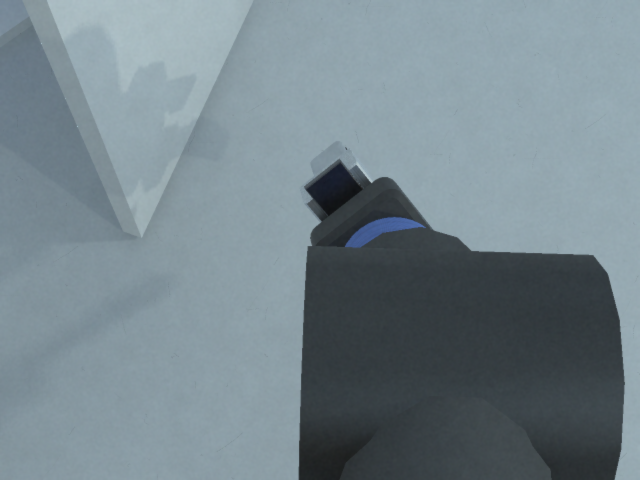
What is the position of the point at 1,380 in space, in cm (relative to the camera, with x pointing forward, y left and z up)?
(67.5, 20.8, -9.2)

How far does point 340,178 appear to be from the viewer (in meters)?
0.503

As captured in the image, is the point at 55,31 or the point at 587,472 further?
the point at 55,31

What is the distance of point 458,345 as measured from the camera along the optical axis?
0.329 metres

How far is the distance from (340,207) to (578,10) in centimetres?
37.7

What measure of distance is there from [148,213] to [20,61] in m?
0.167

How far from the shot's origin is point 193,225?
71.8cm

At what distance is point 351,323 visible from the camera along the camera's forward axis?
332mm

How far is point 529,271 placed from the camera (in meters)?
0.348

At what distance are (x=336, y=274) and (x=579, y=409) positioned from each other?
0.293ft

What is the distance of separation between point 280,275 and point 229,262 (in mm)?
36

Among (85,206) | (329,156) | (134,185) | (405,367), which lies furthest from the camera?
(85,206)

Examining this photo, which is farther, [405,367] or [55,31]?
[55,31]

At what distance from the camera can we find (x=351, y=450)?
1.080ft

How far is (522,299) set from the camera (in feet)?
1.111

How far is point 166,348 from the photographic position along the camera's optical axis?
684 mm

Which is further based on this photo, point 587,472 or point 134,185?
point 134,185

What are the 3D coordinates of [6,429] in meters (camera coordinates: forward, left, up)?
(0.663, 0.201, -0.122)

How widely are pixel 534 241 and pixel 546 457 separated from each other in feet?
1.312

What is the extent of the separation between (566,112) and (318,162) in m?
0.244

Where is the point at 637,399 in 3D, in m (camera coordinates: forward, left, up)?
(0.673, -0.207, -0.104)

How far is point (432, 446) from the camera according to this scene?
0.314 meters

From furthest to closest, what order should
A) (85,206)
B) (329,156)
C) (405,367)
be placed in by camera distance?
(85,206) → (329,156) → (405,367)
